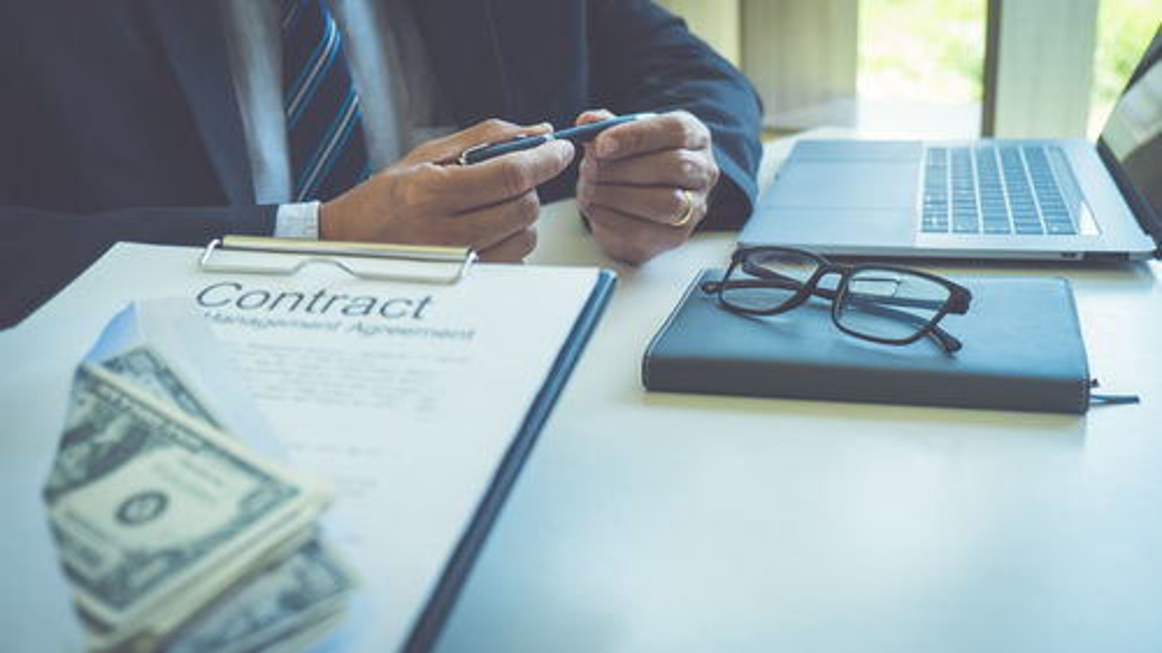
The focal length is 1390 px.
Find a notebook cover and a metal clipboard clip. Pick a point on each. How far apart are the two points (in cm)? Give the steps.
Notebook cover: at (856, 368), depth: about 69.1 cm
Metal clipboard clip: at (338, 256), depth: about 64.9 cm
Offset across the image: about 25.5 cm
Depth offset = 69.1 - 64.9 = 4.2 cm
Straight-line distance = sqrt(offset across the image^2 + depth offset^2) = sqrt(25.5^2 + 4.2^2) = 25.8 cm
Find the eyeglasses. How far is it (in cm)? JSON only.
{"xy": [847, 291], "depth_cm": 74.4}
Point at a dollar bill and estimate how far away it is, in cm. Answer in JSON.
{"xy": [161, 505], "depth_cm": 48.3}
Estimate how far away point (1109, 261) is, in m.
0.85
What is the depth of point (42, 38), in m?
0.98
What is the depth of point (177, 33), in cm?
101.0
